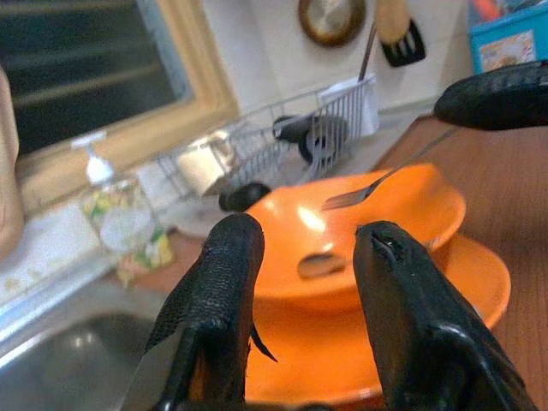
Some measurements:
Looking at pixel (120, 328) and pixel (36, 288), the camera sits closer to pixel (120, 328).
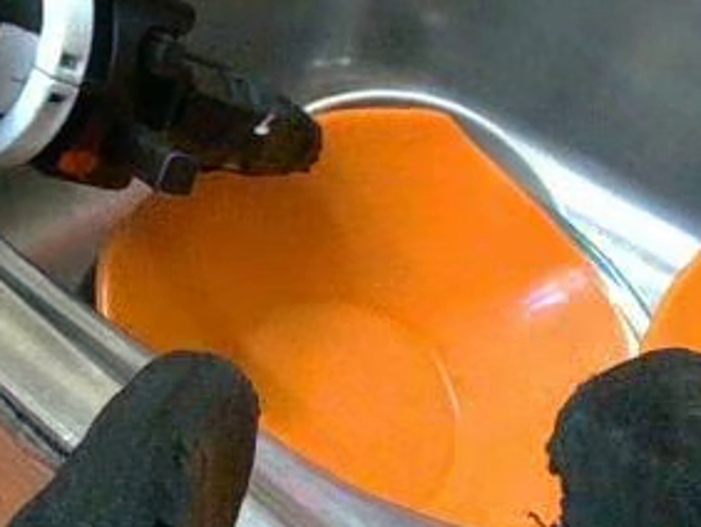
Looking at pixel (545, 68) and pixel (187, 172), the camera sits closer to pixel (187, 172).
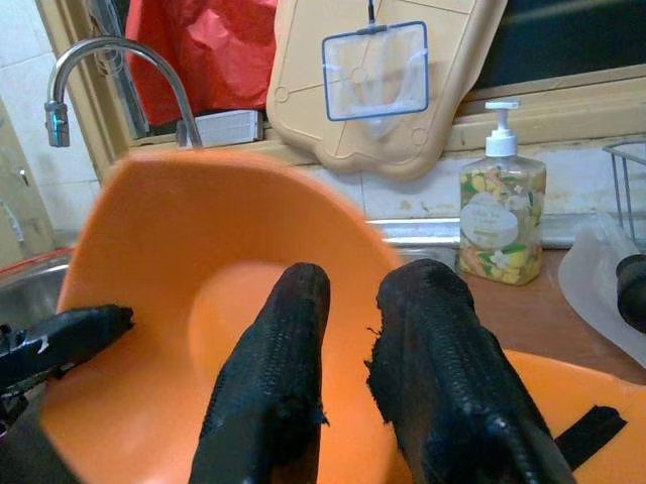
Looking at pixel (74, 436) and pixel (191, 72), the camera sits closer to pixel (74, 436).
